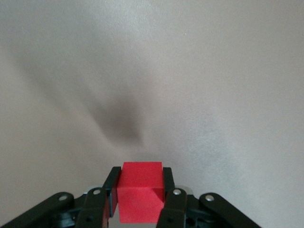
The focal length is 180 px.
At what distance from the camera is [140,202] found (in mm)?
131

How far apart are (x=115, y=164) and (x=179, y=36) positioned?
163mm

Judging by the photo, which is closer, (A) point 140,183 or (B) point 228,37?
(A) point 140,183

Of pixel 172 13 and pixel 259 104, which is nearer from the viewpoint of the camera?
pixel 172 13

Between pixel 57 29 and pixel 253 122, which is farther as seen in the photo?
pixel 253 122

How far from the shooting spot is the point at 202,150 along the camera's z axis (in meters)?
0.221

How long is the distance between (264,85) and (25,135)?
27.8 cm

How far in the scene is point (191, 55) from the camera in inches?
7.54

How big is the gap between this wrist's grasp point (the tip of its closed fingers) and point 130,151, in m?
0.061

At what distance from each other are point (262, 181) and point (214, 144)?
0.088 metres

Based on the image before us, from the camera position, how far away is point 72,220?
4.15 inches

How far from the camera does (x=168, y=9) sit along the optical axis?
0.181m

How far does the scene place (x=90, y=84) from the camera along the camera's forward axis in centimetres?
19.9

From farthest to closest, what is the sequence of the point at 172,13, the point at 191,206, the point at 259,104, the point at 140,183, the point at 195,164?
the point at 195,164, the point at 259,104, the point at 172,13, the point at 140,183, the point at 191,206

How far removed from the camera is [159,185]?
0.429 feet

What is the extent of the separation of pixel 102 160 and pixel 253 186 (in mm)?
196

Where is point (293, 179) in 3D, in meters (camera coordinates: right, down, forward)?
(0.181, 0.082, 0.236)

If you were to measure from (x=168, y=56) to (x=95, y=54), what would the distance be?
7.6 cm

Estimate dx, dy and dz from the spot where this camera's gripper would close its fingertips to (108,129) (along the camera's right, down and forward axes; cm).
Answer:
(-4.2, -4.7, 4.8)

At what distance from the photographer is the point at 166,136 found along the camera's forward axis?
0.705ft

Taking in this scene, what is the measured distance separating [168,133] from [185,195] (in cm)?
10.4

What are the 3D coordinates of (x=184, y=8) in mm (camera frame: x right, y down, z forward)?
(31, -107, 181)

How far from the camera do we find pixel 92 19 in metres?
0.183

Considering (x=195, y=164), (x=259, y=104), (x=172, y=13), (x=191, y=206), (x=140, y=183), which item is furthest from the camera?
(x=195, y=164)

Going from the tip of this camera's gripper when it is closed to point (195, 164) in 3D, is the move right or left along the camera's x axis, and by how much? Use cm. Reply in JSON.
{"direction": "right", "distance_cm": 6.2}

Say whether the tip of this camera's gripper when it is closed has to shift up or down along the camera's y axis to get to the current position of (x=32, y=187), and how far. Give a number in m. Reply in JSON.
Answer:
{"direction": "down", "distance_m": 0.028}

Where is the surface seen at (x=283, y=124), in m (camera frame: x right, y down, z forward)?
(0.152, 0.010, 0.213)
